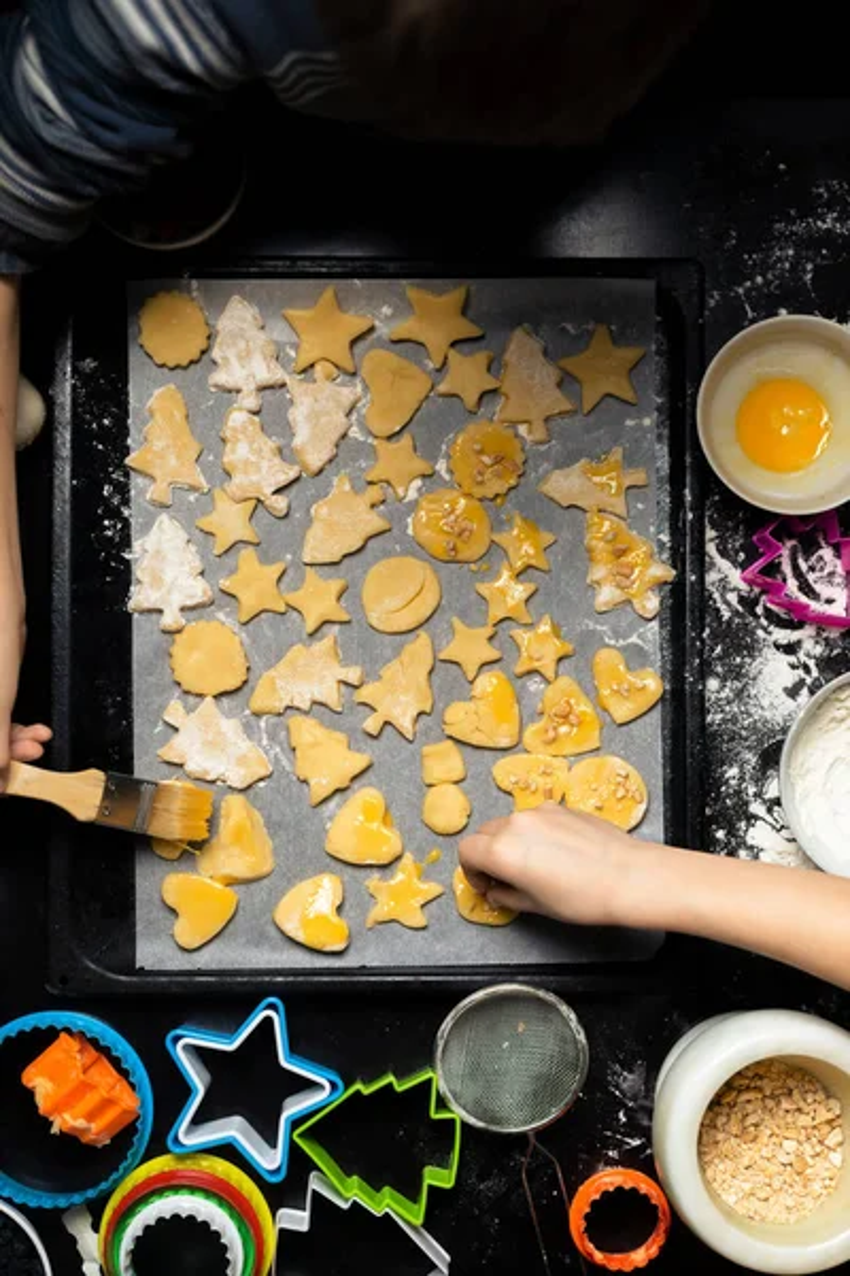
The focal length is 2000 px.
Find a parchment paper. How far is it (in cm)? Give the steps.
Pixel: (377, 649)
Endpoints: (326, 968), (479, 279)
Apparent size = √((479 − 326)² + (968 − 279)²) = 706 px
Real size ≈ 40.0 cm
Depth = focal length × real size ÷ apparent size = 2000 × 40.0 ÷ 706 = 113.3 cm
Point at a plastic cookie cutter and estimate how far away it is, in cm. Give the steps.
Pixel: (239, 1123)
Endpoints: (166, 1043), (298, 1119)
Apparent size = √((298 − 166)² + (1119 − 1043)²) = 152 px
Real size ≈ 8.4 cm
Depth = focal length × real size ÷ apparent size = 2000 × 8.4 ÷ 152 = 110.5 cm
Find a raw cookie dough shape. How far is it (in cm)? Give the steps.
Pixel: (168, 447)
Endpoints: (166, 385), (168, 505)
Apparent size = √((168 − 166)² + (505 − 385)²) = 120 px
Real size ≈ 6.7 cm
Depth = focal length × real size ÷ apparent size = 2000 × 6.7 ÷ 120 = 111.7 cm
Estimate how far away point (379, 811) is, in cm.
113.0
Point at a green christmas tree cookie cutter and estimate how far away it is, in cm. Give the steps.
Pixel: (358, 1183)
Endpoints: (296, 1143), (460, 1155)
Apparent size = √((460 − 296)² + (1155 − 1143)²) = 164 px
Real size ≈ 9.0 cm
Depth = focal length × real size ÷ apparent size = 2000 × 9.0 ÷ 164 = 109.8 cm
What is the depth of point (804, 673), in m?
1.137
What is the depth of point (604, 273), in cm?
113.1
